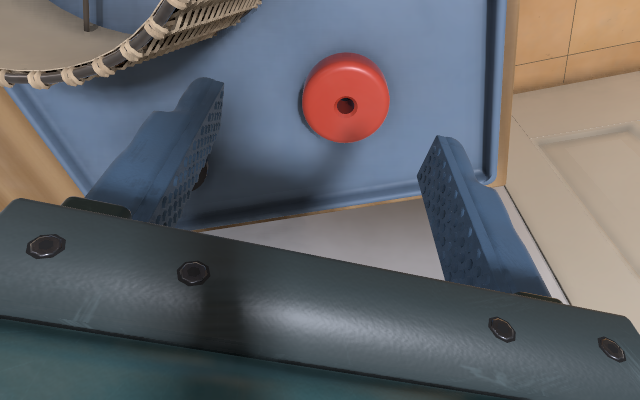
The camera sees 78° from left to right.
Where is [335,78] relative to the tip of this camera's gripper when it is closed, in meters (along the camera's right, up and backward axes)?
(0.007, 0.050, -0.098)

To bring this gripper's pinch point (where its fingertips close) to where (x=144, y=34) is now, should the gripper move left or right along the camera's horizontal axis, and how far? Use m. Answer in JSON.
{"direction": "left", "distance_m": 0.064}

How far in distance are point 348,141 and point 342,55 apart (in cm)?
5.6

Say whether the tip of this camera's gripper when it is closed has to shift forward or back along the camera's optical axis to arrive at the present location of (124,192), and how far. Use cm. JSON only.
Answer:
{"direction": "back", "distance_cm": 6.5}

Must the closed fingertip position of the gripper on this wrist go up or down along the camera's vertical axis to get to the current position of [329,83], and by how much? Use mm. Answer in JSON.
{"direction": "up", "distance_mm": 48}

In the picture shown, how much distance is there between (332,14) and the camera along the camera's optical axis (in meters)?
0.25

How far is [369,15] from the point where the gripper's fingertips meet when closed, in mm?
134

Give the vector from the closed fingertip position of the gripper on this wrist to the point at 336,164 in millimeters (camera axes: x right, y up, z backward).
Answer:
(10, 3, -166)

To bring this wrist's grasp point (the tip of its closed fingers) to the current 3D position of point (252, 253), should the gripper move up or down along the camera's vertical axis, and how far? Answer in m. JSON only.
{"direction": "down", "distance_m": 0.034}

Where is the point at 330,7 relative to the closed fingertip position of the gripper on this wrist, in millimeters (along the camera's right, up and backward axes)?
(4, 93, -95)

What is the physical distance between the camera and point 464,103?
282 millimetres

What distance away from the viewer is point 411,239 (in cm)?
76.6

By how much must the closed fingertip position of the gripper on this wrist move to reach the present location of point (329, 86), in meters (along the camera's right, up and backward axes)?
(0.003, 0.046, -0.101)

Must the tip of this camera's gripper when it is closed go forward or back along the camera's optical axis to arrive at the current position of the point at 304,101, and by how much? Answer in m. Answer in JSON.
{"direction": "forward", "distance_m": 0.109}

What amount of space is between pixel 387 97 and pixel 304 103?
2.12 inches

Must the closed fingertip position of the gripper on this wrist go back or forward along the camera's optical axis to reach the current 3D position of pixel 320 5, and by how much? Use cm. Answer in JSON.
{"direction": "forward", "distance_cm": 9.4}

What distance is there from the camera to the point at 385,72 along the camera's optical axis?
0.27 meters

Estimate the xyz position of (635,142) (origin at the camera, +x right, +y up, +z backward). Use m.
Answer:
(0.677, 0.123, -0.856)

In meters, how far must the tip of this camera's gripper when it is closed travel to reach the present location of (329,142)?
0.15

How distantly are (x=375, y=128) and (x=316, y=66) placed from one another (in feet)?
0.18
